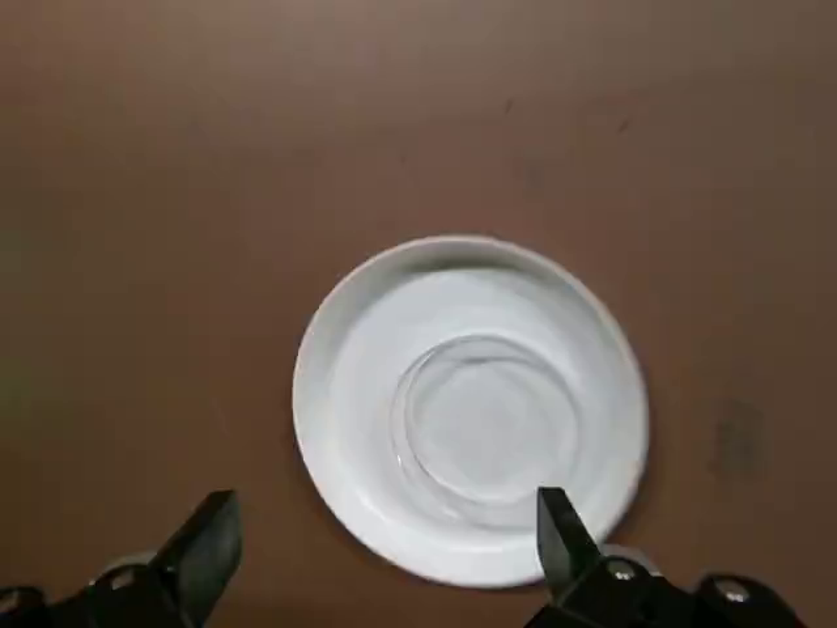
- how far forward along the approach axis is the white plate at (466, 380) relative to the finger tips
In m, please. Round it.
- That'd be 0.13 meters.
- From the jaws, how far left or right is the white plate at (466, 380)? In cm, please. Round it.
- From here, 3 centimeters right.
